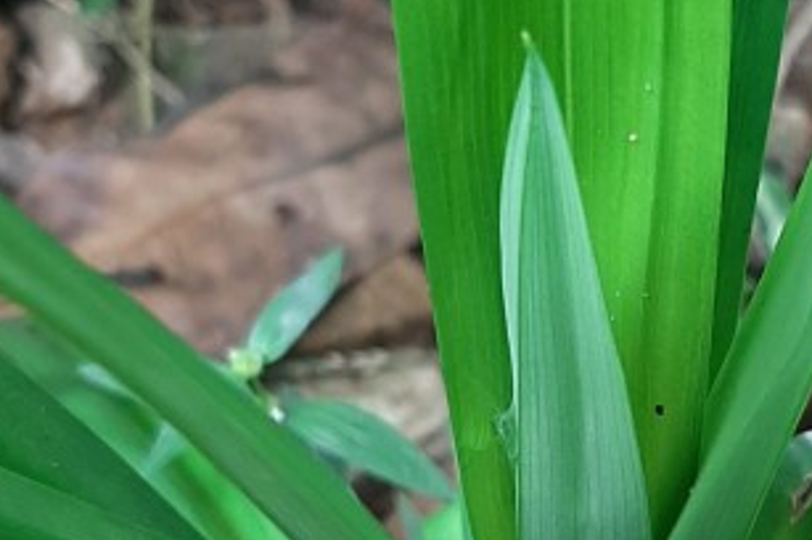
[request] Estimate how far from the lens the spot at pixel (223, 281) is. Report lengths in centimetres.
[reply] 66.7cm
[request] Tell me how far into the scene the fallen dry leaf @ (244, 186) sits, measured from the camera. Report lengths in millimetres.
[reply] 683mm
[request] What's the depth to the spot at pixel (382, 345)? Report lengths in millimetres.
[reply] 672mm
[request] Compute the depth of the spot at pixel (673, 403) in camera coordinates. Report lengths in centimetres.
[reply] 39.3cm
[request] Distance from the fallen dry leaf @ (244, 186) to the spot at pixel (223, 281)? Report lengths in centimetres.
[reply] 3.5cm
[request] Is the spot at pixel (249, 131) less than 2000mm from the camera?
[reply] yes
